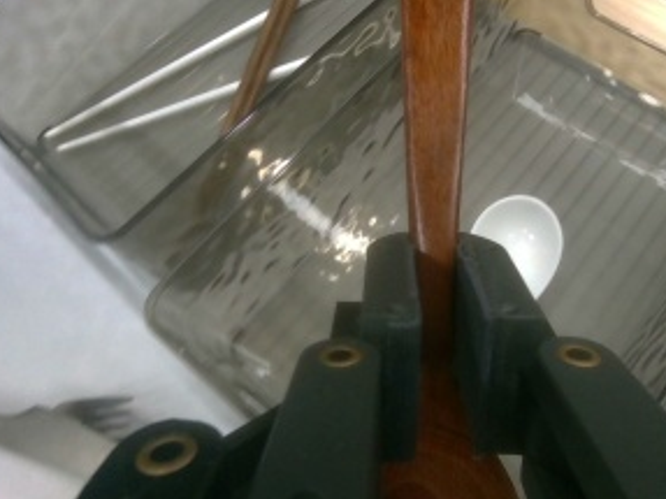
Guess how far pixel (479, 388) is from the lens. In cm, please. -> 7.6 centimeters.
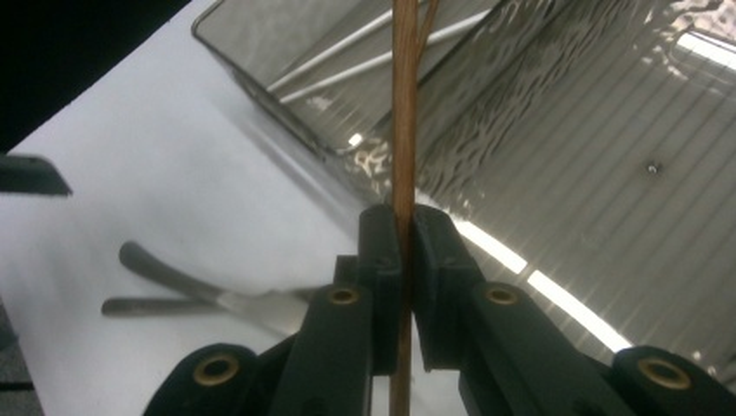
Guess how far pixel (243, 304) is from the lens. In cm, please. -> 22.8 centimeters.
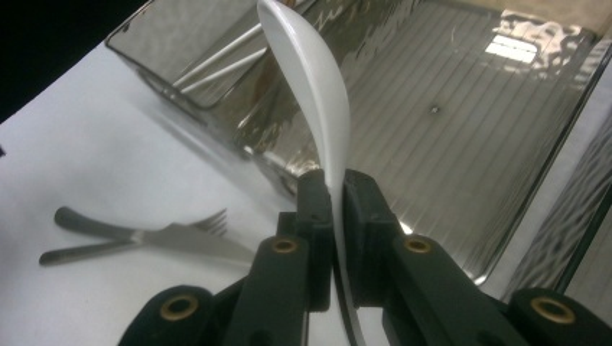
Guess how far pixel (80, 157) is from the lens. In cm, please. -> 32.4 centimeters.
